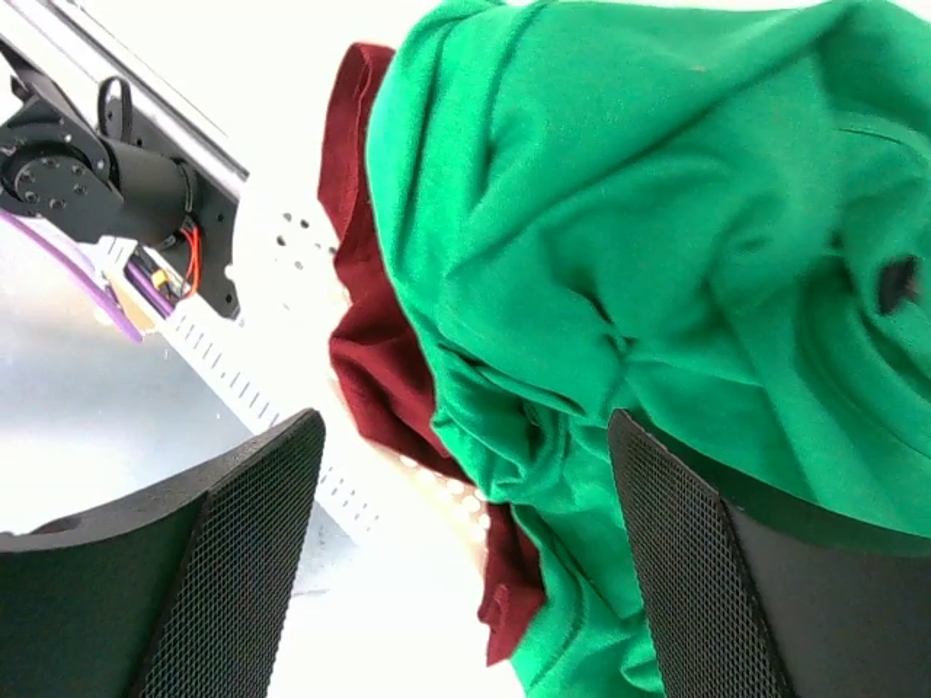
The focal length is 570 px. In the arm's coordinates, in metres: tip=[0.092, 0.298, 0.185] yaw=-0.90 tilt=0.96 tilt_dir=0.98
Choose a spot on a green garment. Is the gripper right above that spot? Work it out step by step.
Green garment: pixel (645, 210)
Spot straight below the gripper: (532, 401)
Gap right in the image: about 0.044 m
Gap up in the image: about 0.053 m
Image right, in the arm's axes = (cos(yaw), sin(yaw)) = (cos(-0.90), sin(-0.90)) = (0.622, -0.783)
Image up, in the arm's axes = (-sin(yaw), cos(yaw)) = (0.783, 0.622)
Move = gap right * image right + gap up * image up = 0.044 * (0.622, -0.783) + 0.053 * (0.783, 0.622) = (0.069, -0.001) m
Target = tip + move = (0.092, 0.298) + (0.069, -0.001) = (0.161, 0.297) m
Distance to move = sqrt(0.069^2 + (-0.001)^2) = 0.069 m
Lined up (within 0.02 m)? 0.069 >= 0.02, so no
